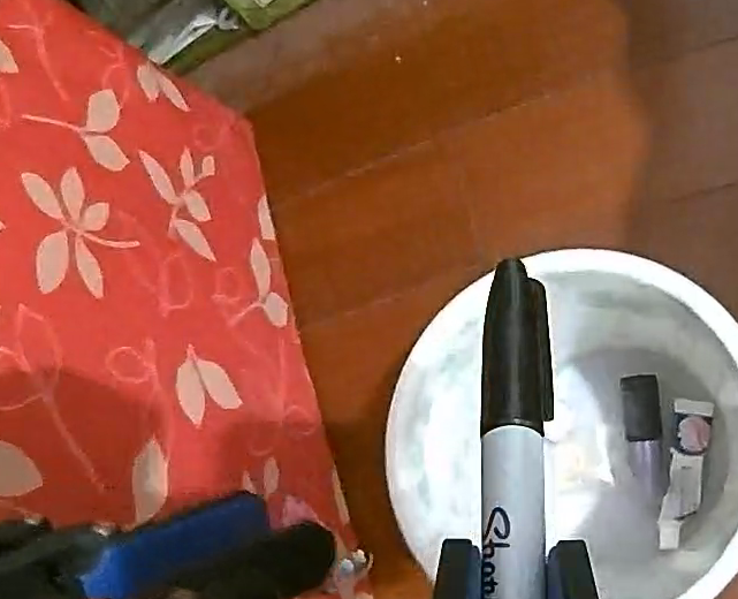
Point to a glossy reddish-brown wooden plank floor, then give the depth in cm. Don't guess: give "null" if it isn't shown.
<477, 90>, 57.8 cm
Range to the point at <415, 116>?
59.9 cm
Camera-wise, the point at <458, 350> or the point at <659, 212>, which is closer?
The point at <458, 350>
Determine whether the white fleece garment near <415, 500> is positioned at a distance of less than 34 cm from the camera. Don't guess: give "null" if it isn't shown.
null
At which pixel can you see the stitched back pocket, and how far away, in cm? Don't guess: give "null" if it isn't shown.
null
